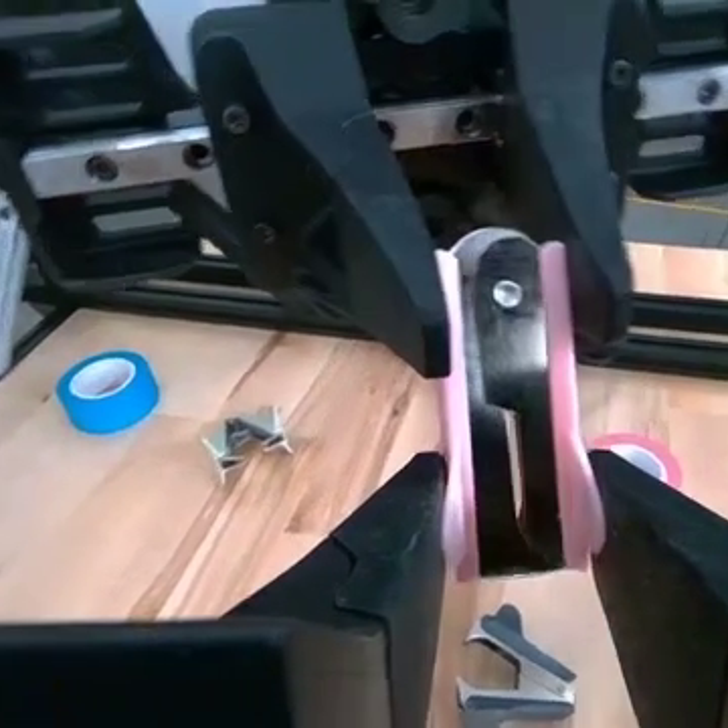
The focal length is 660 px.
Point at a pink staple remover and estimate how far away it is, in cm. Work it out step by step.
Pixel: (510, 395)
Edge pixels: (491, 228), (527, 570)
Apparent size = √((527 − 491)² + (570 − 228)²) = 344 px
Physical size ≈ 5.6 cm
Distance = focal length × physical size ÷ apparent size = 660 × 5.6 ÷ 344 = 10.7 cm
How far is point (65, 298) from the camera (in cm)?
56.3
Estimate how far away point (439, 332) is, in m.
0.101
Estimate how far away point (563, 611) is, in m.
0.342
